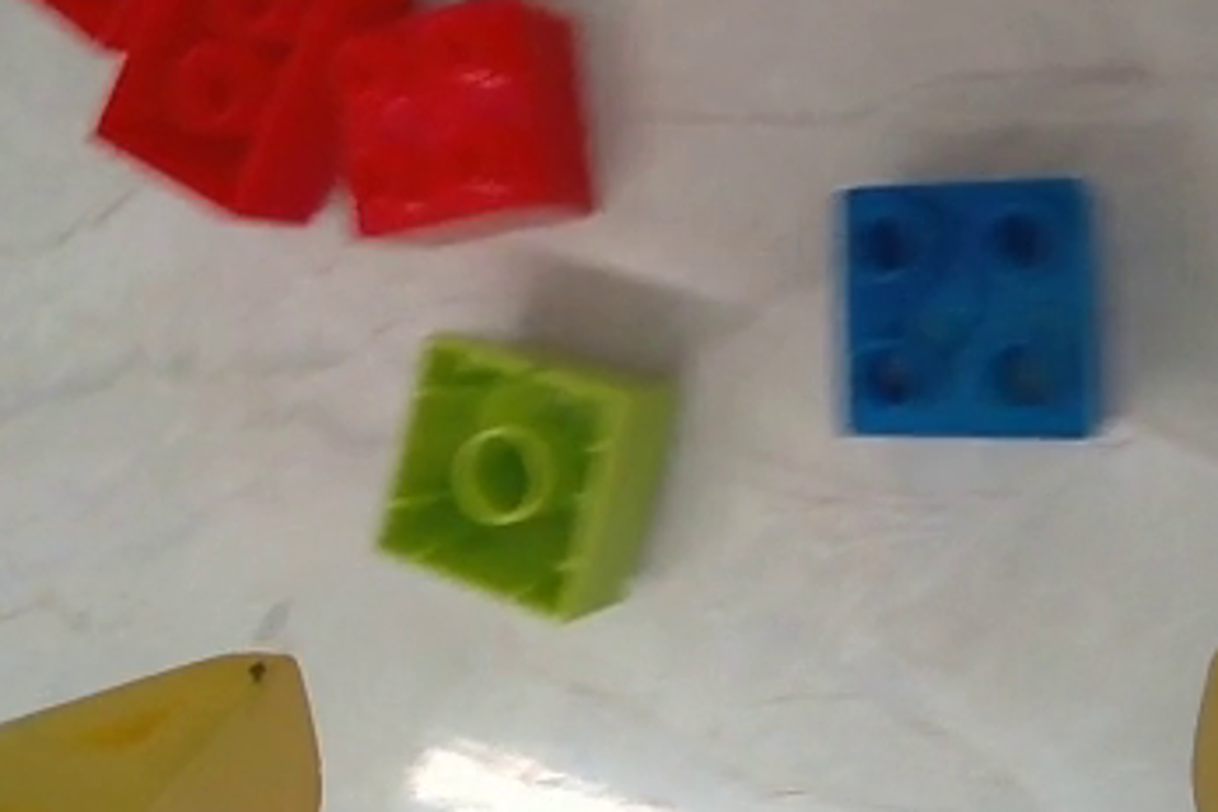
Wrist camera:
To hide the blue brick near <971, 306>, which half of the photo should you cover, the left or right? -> right
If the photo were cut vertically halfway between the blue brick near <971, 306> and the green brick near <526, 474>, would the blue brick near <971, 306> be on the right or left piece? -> right
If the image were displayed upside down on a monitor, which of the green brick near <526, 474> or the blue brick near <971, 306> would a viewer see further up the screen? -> the green brick
